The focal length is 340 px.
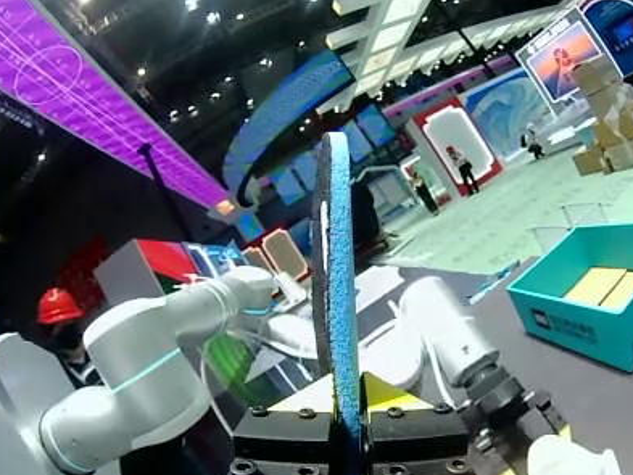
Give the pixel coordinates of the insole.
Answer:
(340,269)

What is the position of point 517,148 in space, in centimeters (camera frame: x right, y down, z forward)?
(503.9, -232.4, 740.1)

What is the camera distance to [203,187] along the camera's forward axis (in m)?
8.275

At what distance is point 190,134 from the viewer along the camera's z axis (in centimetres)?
812.4

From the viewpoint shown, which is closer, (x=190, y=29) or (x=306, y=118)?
(x=190, y=29)

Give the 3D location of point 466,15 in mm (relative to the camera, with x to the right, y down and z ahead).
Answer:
(3886, -6167, 7251)

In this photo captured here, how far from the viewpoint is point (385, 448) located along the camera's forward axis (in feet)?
0.243

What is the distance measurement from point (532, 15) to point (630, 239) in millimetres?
10131

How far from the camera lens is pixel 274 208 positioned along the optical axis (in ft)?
27.806

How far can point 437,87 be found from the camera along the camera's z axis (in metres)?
8.085

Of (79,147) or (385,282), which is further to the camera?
(79,147)

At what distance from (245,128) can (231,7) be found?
3225 millimetres

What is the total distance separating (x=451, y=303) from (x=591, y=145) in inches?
182.80

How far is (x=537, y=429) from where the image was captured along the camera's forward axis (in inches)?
13.83

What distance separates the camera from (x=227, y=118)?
27.374 ft

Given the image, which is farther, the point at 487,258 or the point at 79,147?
the point at 79,147

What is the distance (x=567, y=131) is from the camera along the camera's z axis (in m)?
5.344

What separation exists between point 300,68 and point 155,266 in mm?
5723
